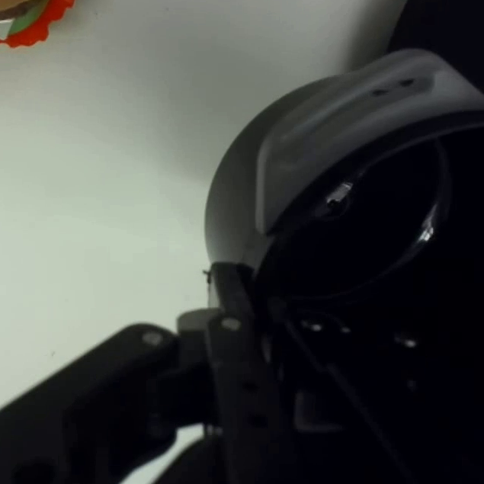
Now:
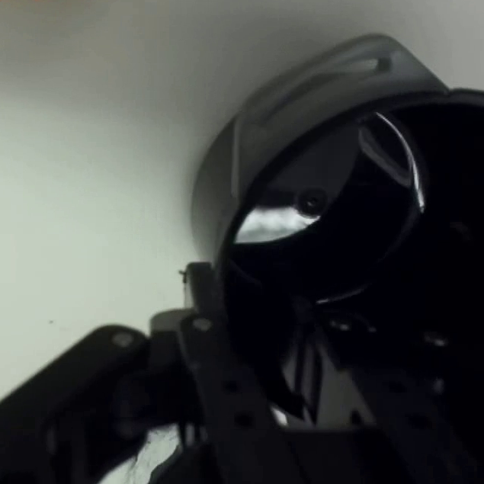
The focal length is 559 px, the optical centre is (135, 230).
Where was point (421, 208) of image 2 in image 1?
moved
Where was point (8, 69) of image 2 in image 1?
out of view
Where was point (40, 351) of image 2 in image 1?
out of view
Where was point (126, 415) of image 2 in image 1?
on the gripper
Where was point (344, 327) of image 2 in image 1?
on the gripper
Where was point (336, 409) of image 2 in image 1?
on the gripper
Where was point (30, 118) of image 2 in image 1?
out of view
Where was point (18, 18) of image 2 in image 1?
out of view
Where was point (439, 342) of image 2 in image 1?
on the gripper
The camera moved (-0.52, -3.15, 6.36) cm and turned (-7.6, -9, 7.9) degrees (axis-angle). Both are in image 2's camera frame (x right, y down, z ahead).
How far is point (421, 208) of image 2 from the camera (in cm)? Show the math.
Match in image 1: it moved, so can't triangulate
Estimated depth ≈ 21.6 cm
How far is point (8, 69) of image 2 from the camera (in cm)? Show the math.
Match in image 1: out of view, so can't triangulate
Estimated depth ≈ 22.6 cm
